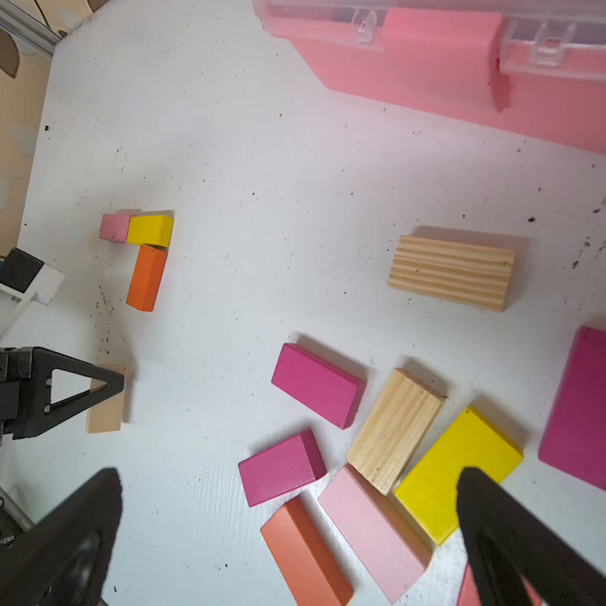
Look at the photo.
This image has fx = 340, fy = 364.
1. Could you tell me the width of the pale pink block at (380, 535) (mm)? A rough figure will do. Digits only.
32
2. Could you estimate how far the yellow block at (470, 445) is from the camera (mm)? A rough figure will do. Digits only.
169
